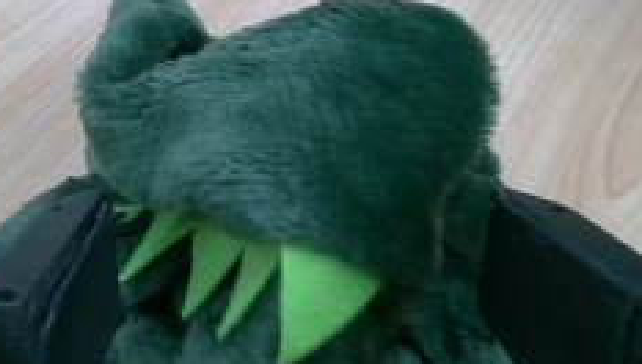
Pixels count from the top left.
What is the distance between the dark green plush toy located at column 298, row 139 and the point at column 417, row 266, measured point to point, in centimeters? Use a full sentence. Measured in 3D, the distance from the dark green plush toy located at column 298, row 139 to the point at column 417, row 266 is 2.8 cm.
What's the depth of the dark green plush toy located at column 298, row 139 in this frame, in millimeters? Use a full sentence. The range from the camera to the dark green plush toy located at column 298, row 139 is 100 mm.
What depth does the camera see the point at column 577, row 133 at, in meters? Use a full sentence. The camera is separated from the point at column 577, row 133 by 0.240 m.
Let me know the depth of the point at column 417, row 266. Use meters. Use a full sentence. The range from the camera to the point at column 417, row 266 is 0.093 m.
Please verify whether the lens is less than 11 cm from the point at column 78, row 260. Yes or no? Yes
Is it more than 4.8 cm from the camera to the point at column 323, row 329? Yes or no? Yes
